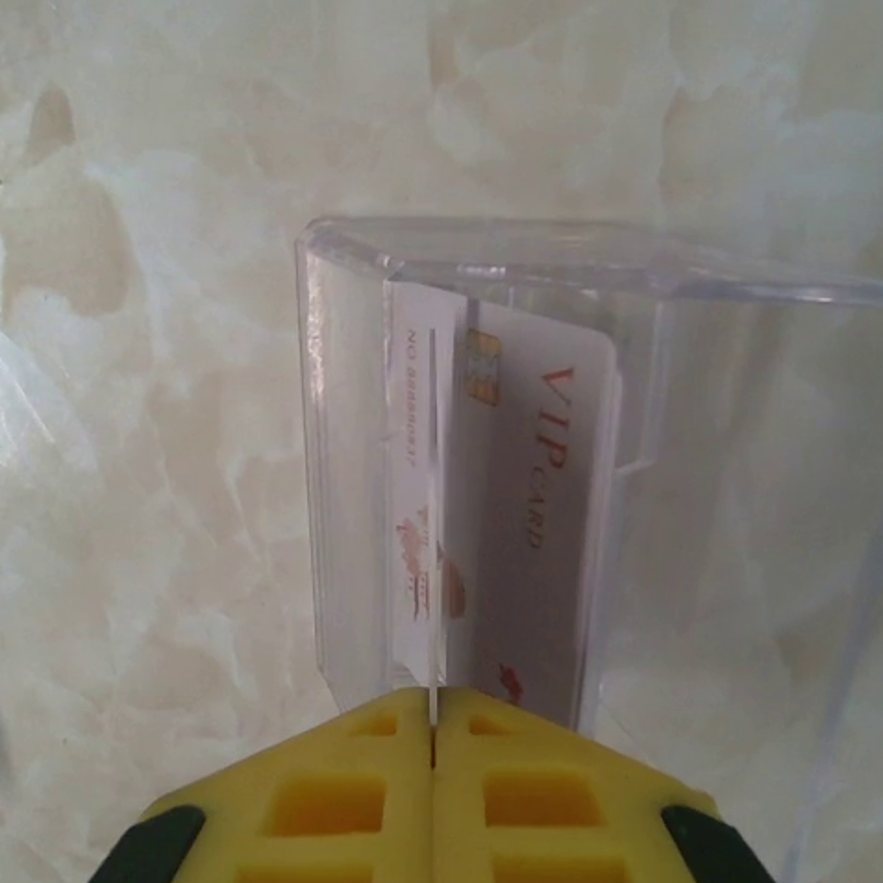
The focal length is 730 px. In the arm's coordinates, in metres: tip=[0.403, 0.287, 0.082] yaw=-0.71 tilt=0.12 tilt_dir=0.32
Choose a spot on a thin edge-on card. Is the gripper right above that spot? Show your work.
Thin edge-on card: pixel (417, 500)
Going straight down, the gripper lands at: (419, 562)
Gap right in the picture ≈ -0.001 m
Gap up in the picture ≈ 0.011 m
Picture right, in the arm's axes = (cos(yaw), sin(yaw)) = (cos(-0.71), sin(-0.71)) = (0.758, -0.652)
Picture up, in the arm's axes = (-sin(yaw), cos(yaw)) = (0.652, 0.758)
Move = gap right * picture right + gap up * picture up = -0.001 * (0.758, -0.652) + 0.011 * (0.652, 0.758) = (0.006, 0.009) m
Target = tip + move = (0.403, 0.287) + (0.006, 0.009) = (0.409, 0.296) m
Length of the move = sqrt(0.006^2 + 0.009^2) = 0.011 m
Lined up (within 0.02 m)? 0.011 < 0.02, so yes
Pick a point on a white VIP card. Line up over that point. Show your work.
White VIP card: pixel (543, 463)
Going straight down, the gripper lands at: (419, 562)
Gap right in the picture ≈ 0.018 m
Gap up in the picture ≈ 0.026 m
Picture right, in the arm's axes = (cos(yaw), sin(yaw)) = (cos(-0.71), sin(-0.71)) = (0.758, -0.652)
Picture up, in the arm's axes = (-sin(yaw), cos(yaw)) = (0.652, 0.758)
Move = gap right * picture right + gap up * picture up = 0.018 * (0.758, -0.652) + 0.026 * (0.652, 0.758) = (0.031, 0.008) m
Target = tip + move = (0.403, 0.287) + (0.031, 0.008) = (0.434, 0.295) m
Length of the move = sqrt(0.031^2 + 0.008^2) = 0.032 m
Lined up already (within 0.02 m)? 0.032 >= 0.02, so no
